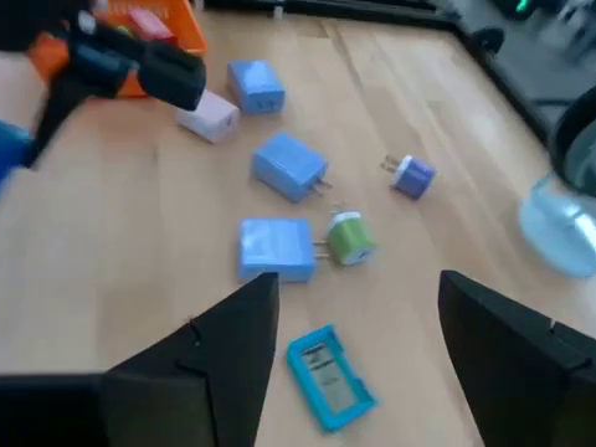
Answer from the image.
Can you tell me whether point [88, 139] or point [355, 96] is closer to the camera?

point [88, 139]

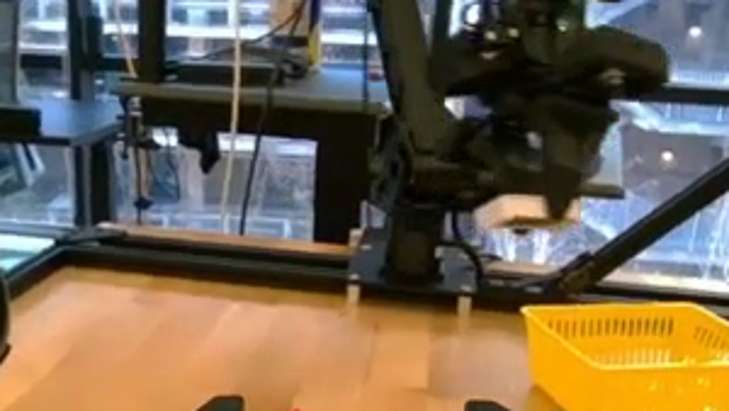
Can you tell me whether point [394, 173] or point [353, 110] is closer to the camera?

point [394, 173]

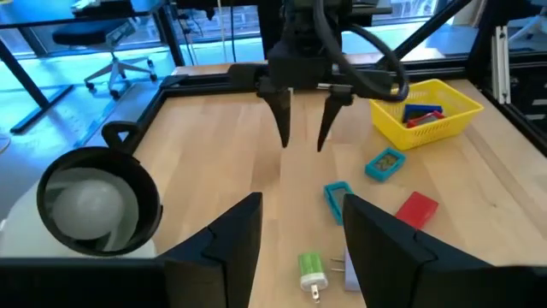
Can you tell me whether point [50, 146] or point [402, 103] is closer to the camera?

point [402, 103]

